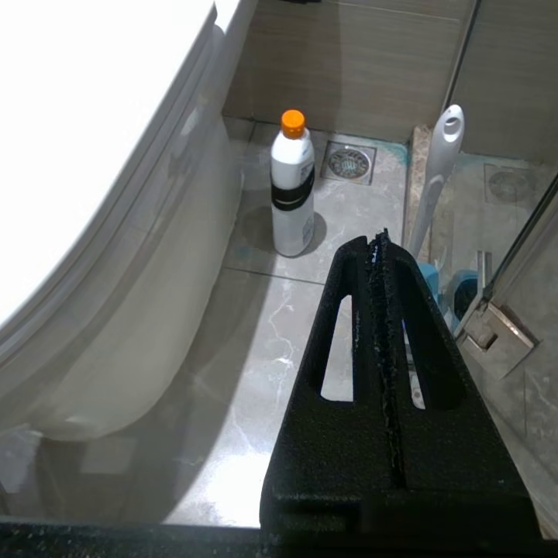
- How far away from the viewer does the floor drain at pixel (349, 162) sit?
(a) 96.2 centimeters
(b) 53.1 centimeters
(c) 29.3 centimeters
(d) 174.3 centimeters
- a
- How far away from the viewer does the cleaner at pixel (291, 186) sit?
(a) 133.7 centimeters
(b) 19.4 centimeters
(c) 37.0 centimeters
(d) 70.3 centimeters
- d
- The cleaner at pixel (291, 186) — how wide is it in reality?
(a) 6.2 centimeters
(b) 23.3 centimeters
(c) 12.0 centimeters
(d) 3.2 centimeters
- a
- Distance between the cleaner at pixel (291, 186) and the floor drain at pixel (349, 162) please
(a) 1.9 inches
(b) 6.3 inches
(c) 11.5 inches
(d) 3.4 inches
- c
